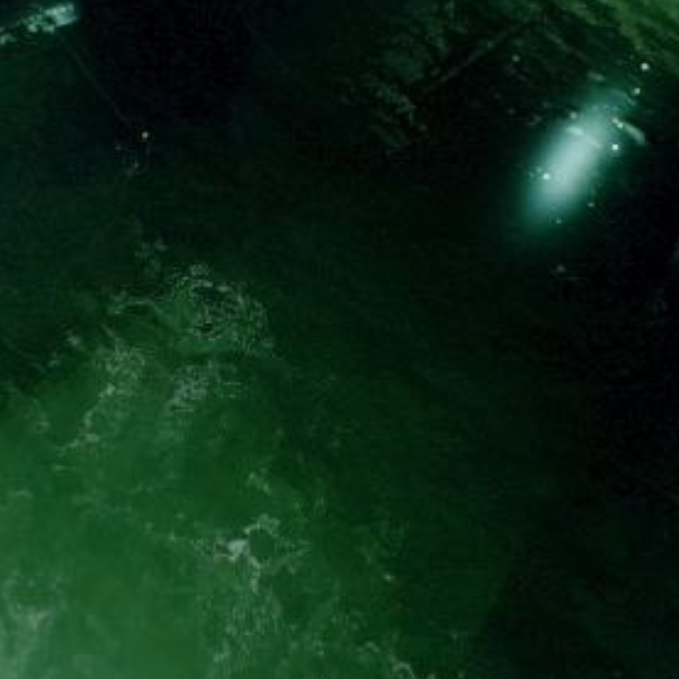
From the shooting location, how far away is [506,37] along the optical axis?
5873 millimetres

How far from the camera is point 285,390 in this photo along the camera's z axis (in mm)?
3118

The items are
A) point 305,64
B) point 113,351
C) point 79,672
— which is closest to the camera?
point 79,672

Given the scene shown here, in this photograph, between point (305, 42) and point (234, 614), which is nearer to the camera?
point (234, 614)

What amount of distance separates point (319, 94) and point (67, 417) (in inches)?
101

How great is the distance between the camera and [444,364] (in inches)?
138

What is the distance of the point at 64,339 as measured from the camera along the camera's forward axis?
277 centimetres

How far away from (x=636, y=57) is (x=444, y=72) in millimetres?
2355

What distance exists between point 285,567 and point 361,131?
2.61 metres

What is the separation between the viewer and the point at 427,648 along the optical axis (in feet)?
8.55

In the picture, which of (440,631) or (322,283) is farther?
(322,283)

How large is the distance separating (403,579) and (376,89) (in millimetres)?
3049

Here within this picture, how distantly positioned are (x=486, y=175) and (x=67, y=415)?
2954 millimetres

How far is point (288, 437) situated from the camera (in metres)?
2.97

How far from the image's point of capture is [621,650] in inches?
105

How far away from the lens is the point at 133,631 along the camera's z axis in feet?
7.61

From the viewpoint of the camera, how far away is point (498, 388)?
351 cm

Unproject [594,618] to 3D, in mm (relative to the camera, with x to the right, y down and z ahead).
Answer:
(812, 903, 2718)

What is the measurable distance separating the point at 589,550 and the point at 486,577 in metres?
0.38

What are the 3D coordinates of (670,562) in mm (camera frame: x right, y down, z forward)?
(1145, 778, 2961)

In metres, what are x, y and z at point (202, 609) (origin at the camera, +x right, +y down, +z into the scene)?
(-0.44, 0.83, 2.43)

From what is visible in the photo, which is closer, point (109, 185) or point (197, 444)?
point (197, 444)

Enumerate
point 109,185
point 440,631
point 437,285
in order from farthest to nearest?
point 437,285, point 109,185, point 440,631
